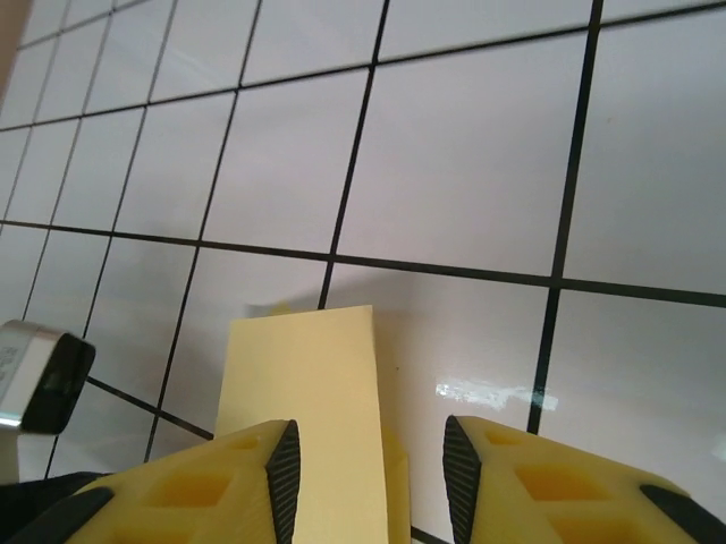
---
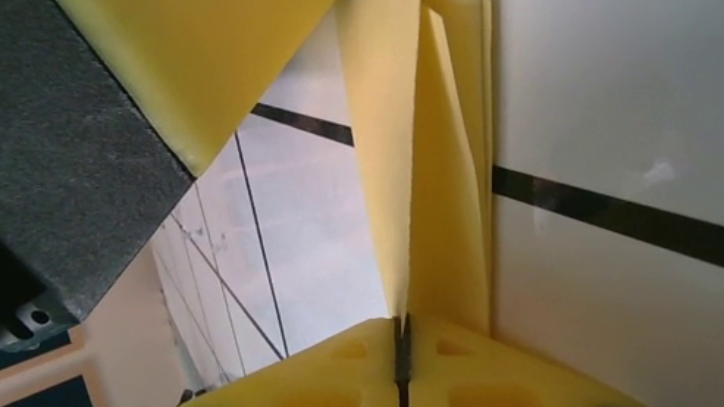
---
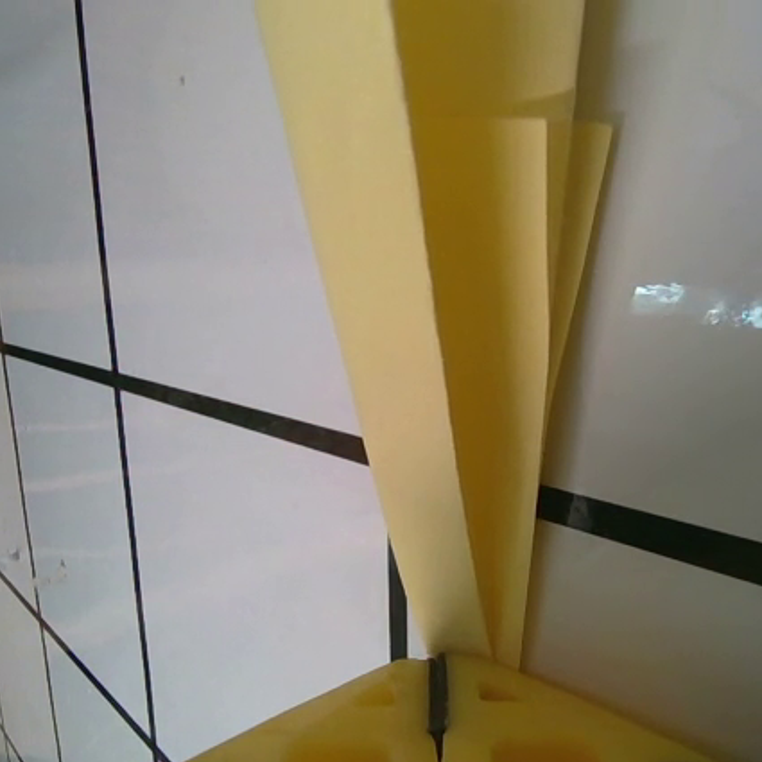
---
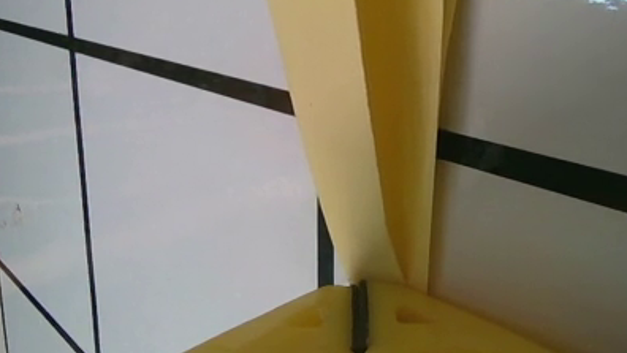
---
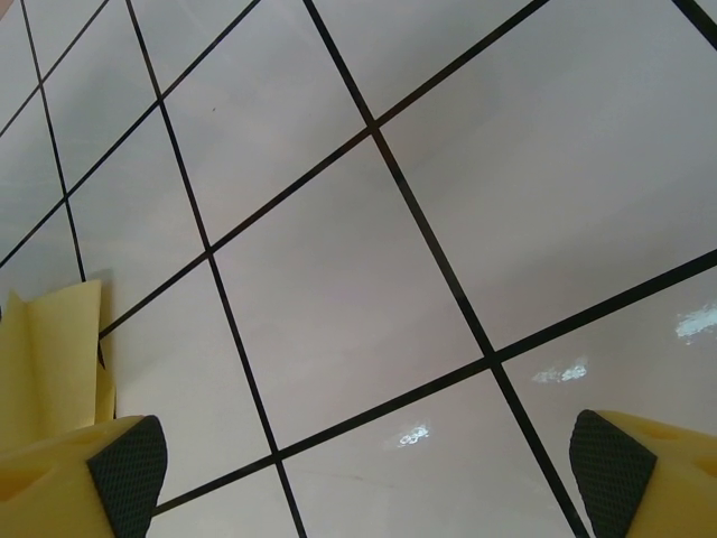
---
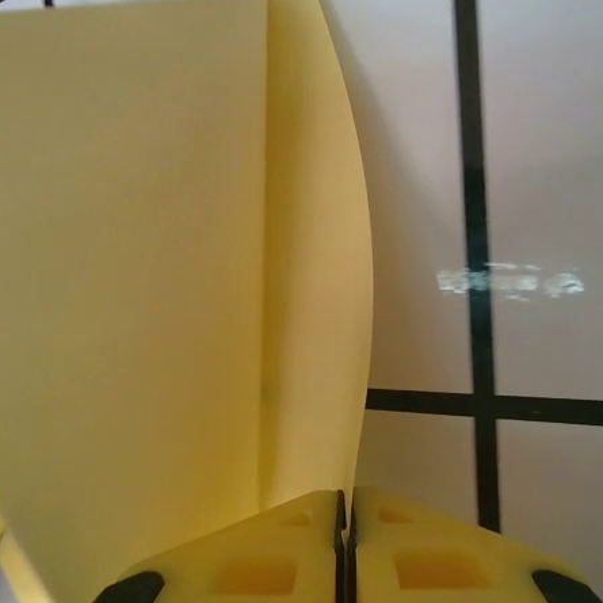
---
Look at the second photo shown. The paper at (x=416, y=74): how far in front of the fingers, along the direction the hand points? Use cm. About 0.8 centimetres
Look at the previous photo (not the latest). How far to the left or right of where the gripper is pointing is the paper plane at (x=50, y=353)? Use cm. Left: 18.4 centimetres
